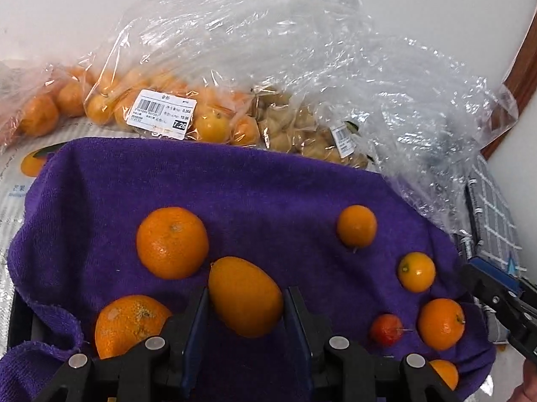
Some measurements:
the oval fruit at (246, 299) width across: 3.9 cm.
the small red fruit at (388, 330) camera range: 14.2 cm.
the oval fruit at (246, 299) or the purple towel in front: The oval fruit.
